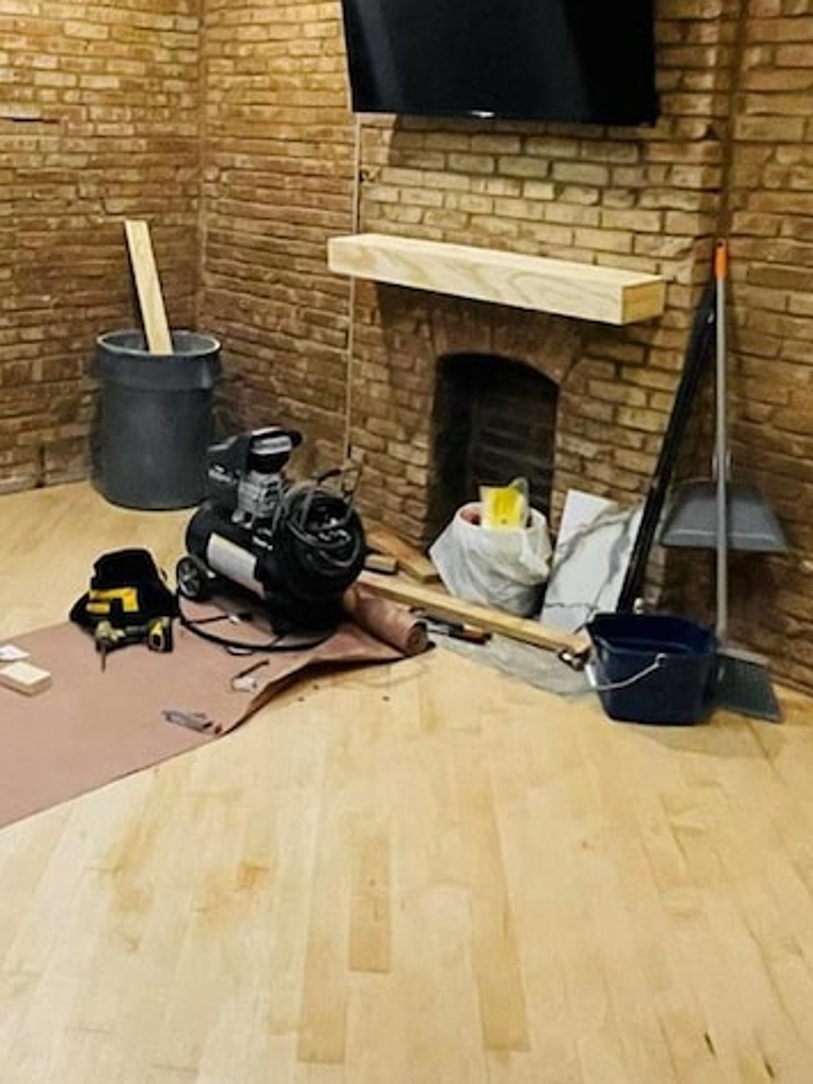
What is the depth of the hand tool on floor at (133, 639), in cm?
368.0
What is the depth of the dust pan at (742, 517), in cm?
351.0
